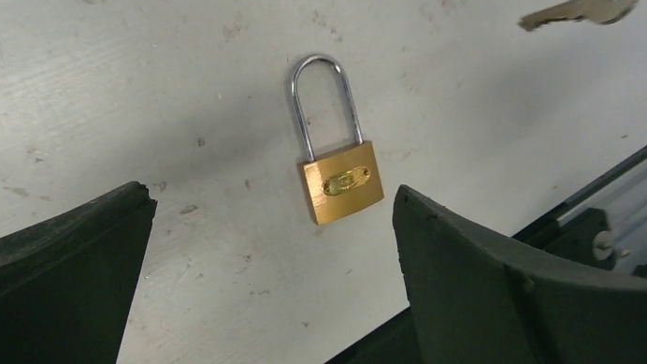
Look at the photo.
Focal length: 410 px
The brass padlock seen at (341,173) lies to the gripper's right.
Ignoring sideways offset, the brass padlock seen at (341,173) is ahead of the fingertips along the gripper's axis by 84 millimetres.
